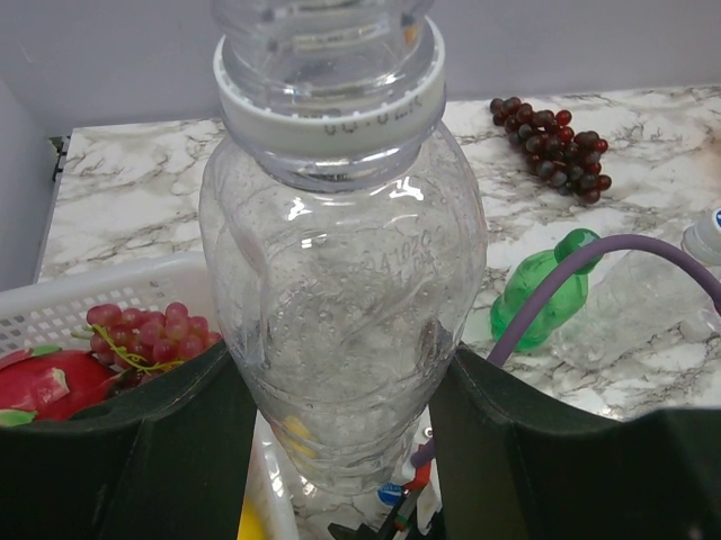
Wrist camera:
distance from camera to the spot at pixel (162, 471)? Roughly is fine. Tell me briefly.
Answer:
Close to 3 inches.
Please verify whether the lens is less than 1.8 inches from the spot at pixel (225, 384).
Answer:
no
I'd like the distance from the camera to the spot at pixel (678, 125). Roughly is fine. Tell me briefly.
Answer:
Estimated at 25 inches.
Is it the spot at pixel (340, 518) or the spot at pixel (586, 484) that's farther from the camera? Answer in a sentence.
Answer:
The spot at pixel (340, 518) is the more distant one.
